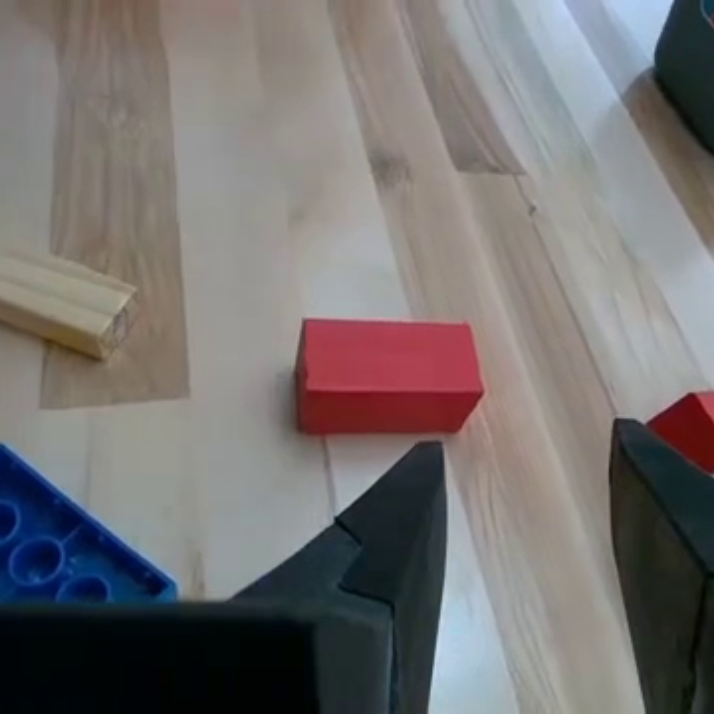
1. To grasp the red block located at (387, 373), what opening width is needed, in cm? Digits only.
3.9
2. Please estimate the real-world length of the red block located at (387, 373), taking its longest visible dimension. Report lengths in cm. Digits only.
6.2
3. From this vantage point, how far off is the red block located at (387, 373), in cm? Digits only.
21.2
